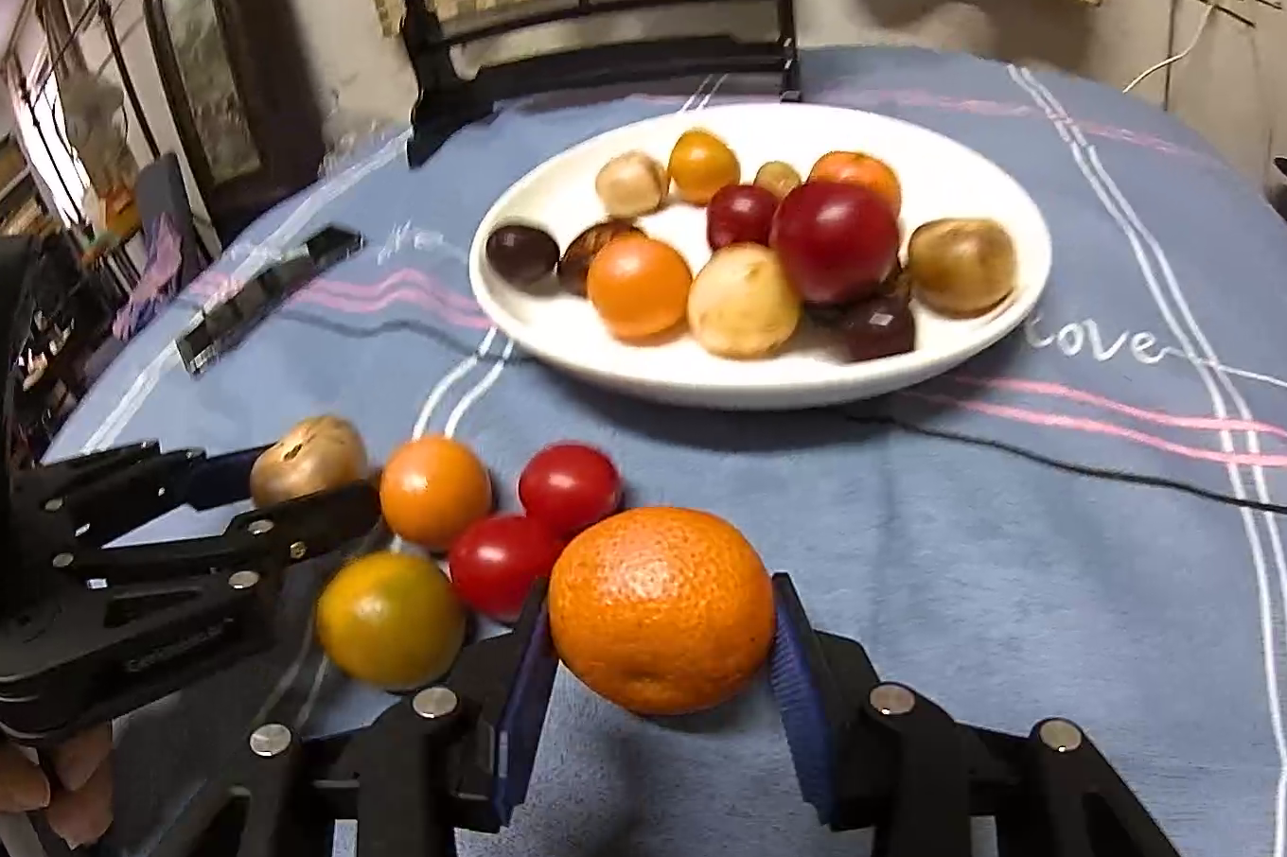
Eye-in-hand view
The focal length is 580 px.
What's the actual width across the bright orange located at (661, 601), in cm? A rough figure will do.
About 4 cm.
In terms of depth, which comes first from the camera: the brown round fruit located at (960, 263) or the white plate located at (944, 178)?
The brown round fruit is closer to the camera.
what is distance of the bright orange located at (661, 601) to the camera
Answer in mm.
I'd estimate 94 mm.
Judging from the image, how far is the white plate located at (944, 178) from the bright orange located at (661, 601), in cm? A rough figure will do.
~27 cm
